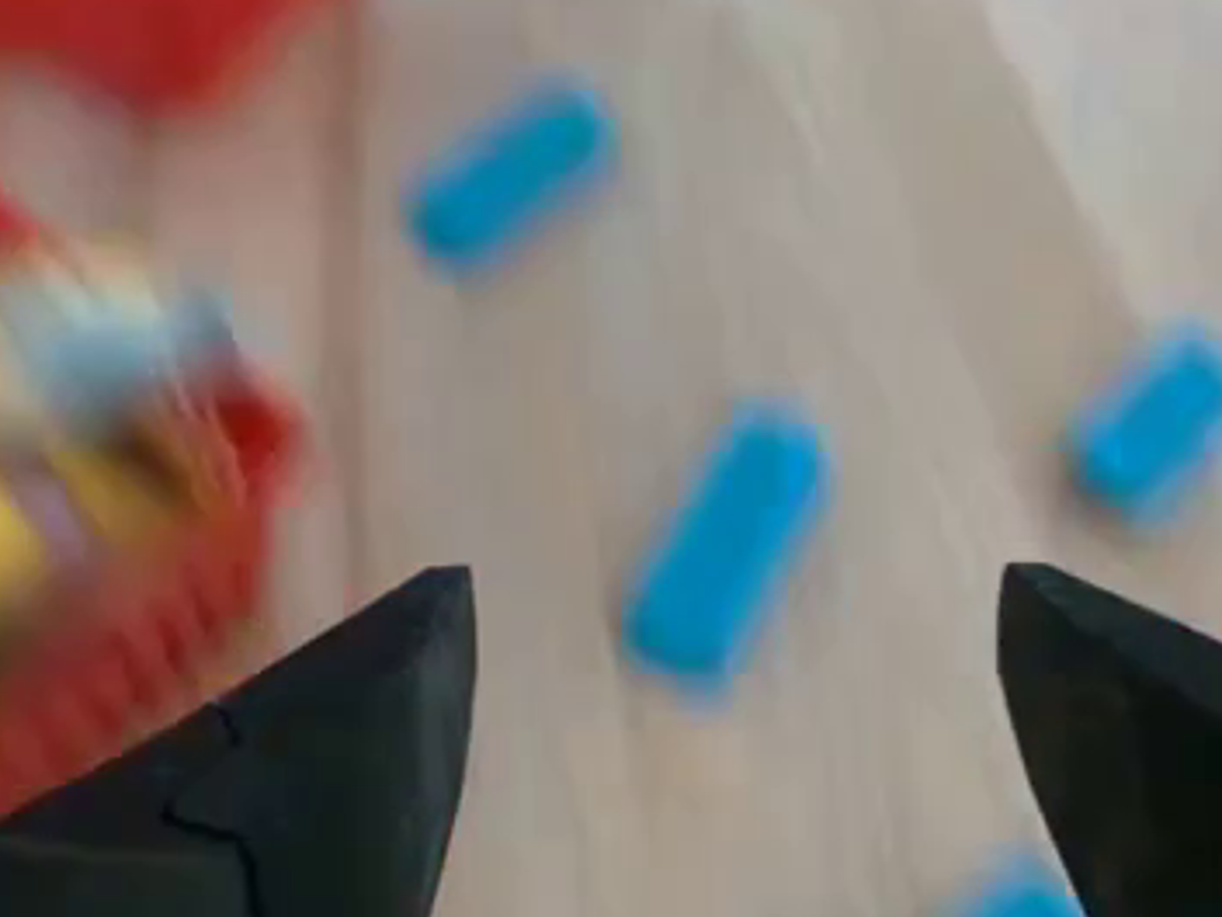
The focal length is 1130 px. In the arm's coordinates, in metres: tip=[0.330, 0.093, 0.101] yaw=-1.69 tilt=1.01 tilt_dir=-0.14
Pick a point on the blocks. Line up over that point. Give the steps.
Blocks: at (727, 536)
Spot straight below the gripper: (667, 896)
Offset right in the image: about 0.012 m
Offset up in the image: about 0.066 m
Image right, in the arm's axes = (cos(yaw), sin(yaw)) = (cos(-1.69), sin(-1.69)) = (-0.119, -0.993)
Image up, in the arm's axes = (-sin(yaw), cos(yaw)) = (0.993, -0.119)
Move = offset right * image right + offset up * image up = 0.012 * (-0.119, -0.993) + 0.066 * (0.993, -0.119) = (0.064, -0.020) m
Goal = tip + move = (0.330, 0.093) + (0.064, -0.020) = (0.394, 0.073) m
Distance to move = sqrt(0.064^2 + (-0.020)^2) = 0.067 m
Lined up to begin with (within 0.02 m)? 0.067 >= 0.02, so no
